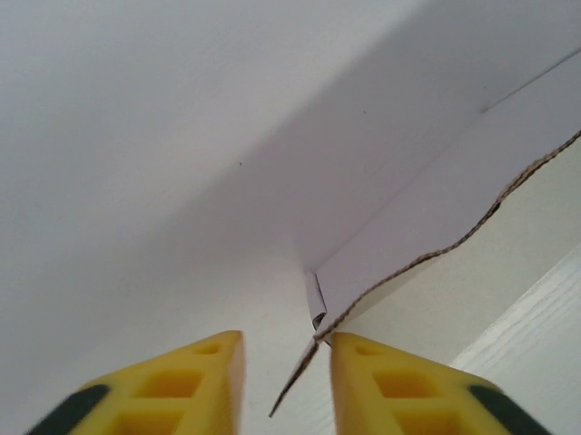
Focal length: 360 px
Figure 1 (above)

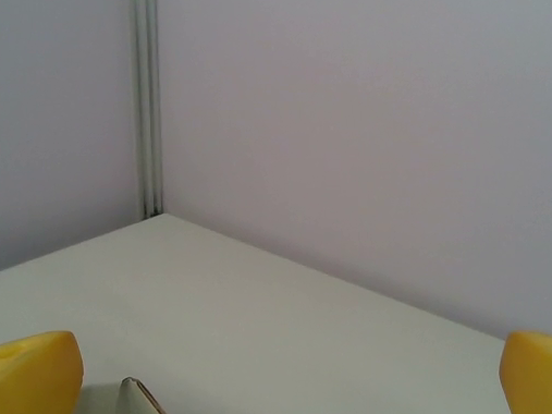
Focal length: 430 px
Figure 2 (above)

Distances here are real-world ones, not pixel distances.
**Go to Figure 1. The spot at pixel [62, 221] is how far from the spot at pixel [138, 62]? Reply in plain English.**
I get 4.6 inches.

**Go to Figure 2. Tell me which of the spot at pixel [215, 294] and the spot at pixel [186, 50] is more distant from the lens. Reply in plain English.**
The spot at pixel [186, 50] is farther.

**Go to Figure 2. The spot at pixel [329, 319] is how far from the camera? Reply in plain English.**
Roughly 20.9 inches.

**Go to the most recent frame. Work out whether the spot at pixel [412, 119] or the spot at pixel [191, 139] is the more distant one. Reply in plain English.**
The more distant is the spot at pixel [191, 139].

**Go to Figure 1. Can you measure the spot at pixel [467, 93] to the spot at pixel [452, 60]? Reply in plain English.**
Close to 0.9 inches.

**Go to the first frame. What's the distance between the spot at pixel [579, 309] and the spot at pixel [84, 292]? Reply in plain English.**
I get 11.9 inches.

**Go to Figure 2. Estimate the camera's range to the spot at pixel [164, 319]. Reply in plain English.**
I'd estimate 20.6 inches.

